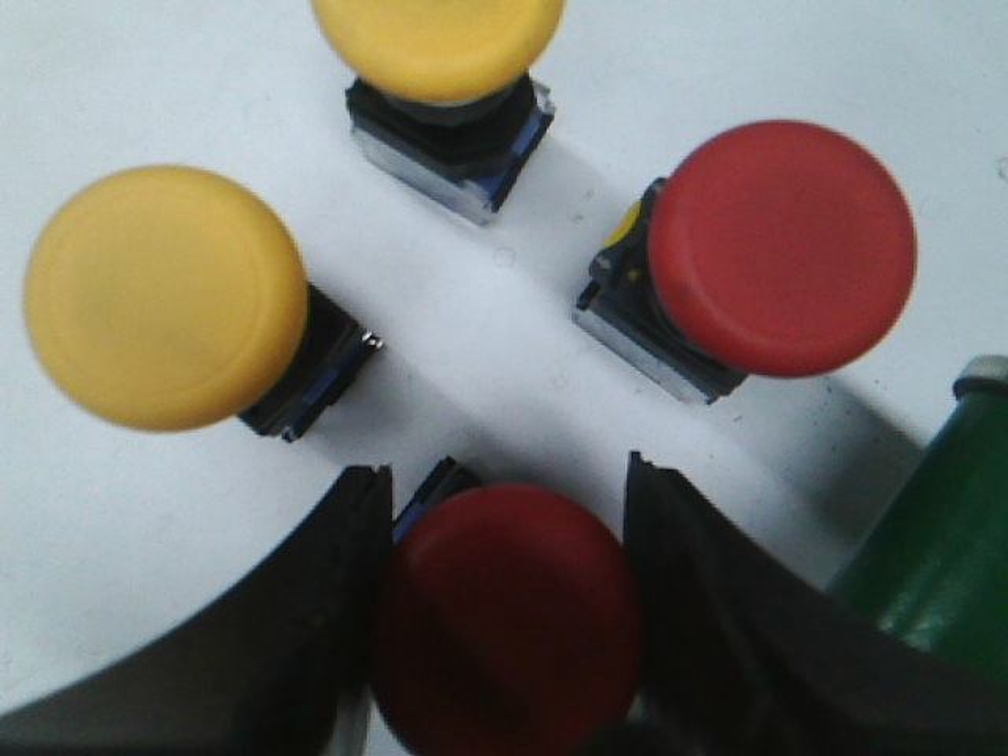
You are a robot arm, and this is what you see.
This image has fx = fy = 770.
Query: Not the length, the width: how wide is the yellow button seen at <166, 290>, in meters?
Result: 0.038m.
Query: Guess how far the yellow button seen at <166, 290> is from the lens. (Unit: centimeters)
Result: 10.7cm.
